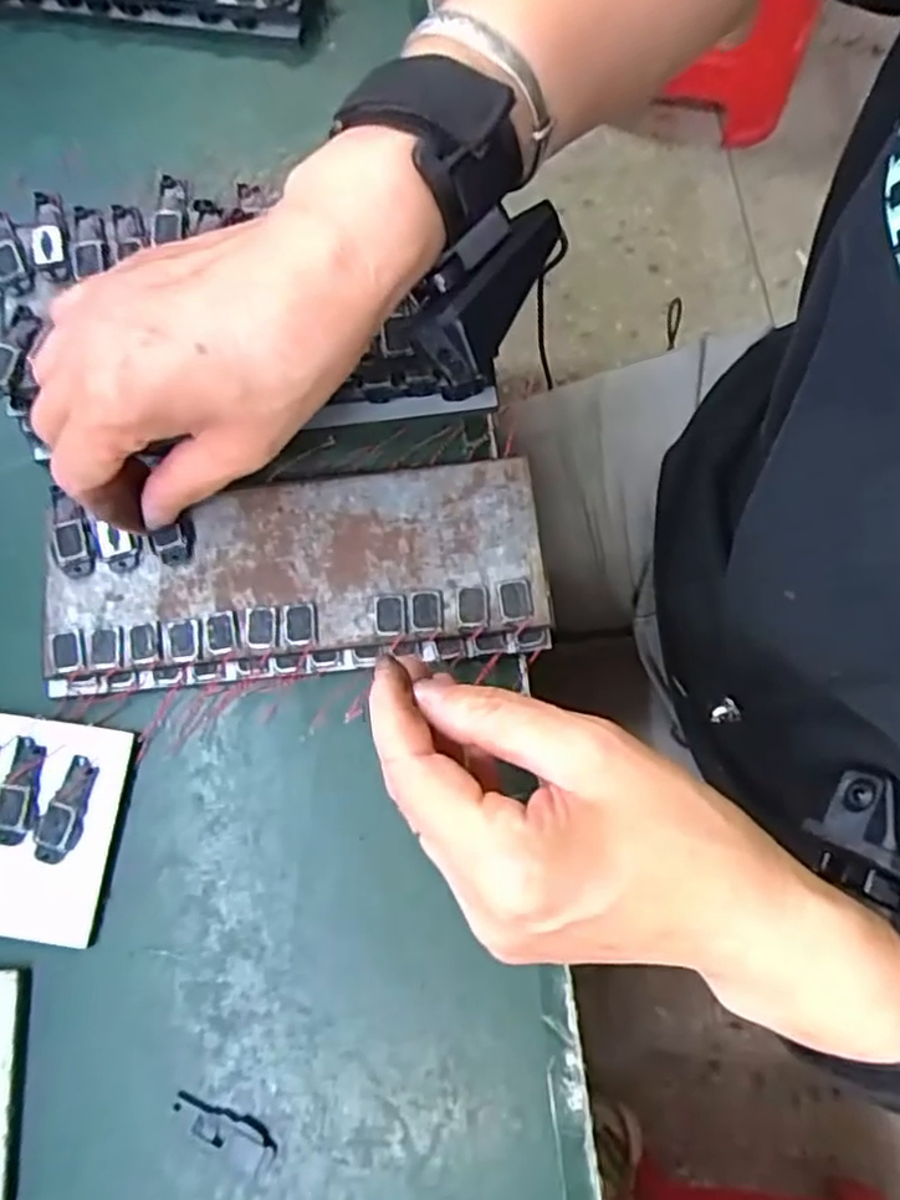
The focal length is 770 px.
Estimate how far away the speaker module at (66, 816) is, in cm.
29.7
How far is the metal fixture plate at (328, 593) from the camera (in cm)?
31.1
